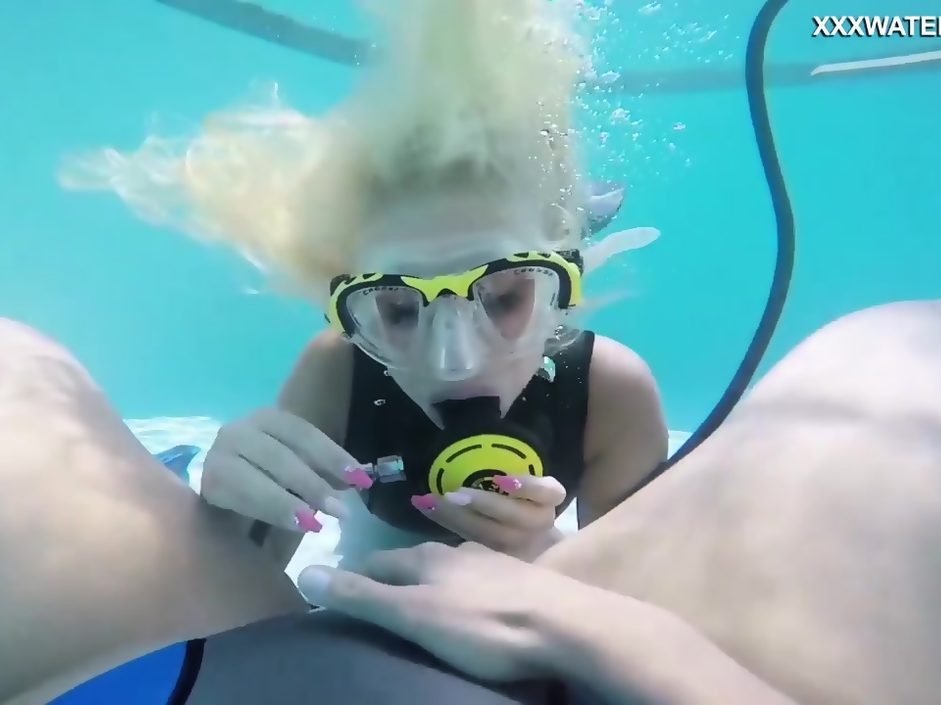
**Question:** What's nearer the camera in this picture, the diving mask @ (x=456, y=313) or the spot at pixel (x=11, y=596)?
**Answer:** The spot at pixel (x=11, y=596).

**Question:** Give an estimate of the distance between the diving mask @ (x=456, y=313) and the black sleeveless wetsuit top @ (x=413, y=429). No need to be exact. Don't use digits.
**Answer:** Five inches.

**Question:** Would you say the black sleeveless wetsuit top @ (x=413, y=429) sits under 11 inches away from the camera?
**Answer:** No.

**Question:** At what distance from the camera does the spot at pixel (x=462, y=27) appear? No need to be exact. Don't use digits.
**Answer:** Twenty-five inches.

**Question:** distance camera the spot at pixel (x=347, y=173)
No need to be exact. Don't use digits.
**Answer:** Twenty-six inches.

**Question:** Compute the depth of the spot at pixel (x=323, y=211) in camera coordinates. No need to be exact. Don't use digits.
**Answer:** Twenty-seven inches.

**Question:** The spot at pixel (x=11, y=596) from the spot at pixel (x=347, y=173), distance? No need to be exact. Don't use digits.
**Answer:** Sixteen inches.

